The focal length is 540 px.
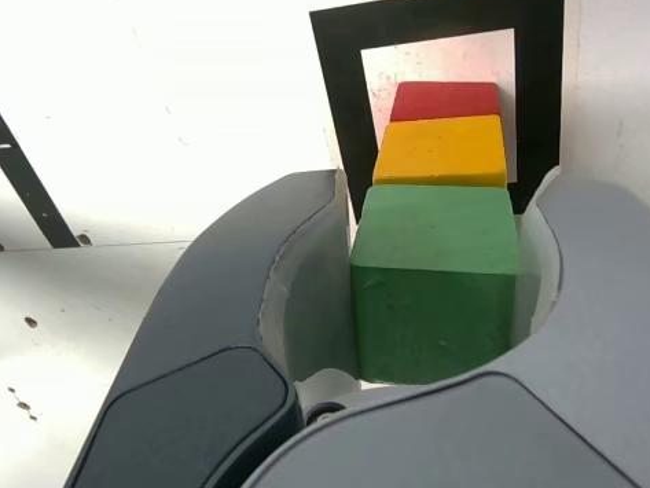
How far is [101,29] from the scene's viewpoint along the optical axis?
236 mm

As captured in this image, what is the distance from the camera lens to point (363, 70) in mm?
224

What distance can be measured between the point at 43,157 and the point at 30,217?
0.157ft

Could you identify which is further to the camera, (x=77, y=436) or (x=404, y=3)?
(x=77, y=436)

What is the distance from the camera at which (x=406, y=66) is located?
0.720 ft

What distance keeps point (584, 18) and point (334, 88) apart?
10.2 cm

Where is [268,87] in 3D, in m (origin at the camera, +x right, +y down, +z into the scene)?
(-0.025, -0.070, 0.237)

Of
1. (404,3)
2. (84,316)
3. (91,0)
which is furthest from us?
(84,316)

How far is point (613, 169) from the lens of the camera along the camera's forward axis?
22.9cm

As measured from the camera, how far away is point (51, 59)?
0.818ft

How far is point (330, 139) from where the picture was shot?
0.247 metres

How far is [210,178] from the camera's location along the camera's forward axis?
0.898ft

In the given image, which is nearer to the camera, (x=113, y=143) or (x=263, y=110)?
(x=263, y=110)

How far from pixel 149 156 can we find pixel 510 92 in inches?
6.91

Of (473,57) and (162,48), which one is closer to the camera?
(473,57)

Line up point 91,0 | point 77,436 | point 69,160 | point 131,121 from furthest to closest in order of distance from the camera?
point 77,436, point 69,160, point 131,121, point 91,0

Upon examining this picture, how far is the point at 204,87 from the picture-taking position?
0.797 ft

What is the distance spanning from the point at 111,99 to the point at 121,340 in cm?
18.2

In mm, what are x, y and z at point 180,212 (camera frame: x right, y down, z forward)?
(-78, -17, 292)

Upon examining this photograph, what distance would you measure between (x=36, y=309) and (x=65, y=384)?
8.2 cm

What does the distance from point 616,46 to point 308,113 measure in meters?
0.128

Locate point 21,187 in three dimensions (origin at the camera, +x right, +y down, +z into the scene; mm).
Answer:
(-169, -32, 303)

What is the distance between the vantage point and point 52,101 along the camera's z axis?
0.264 meters
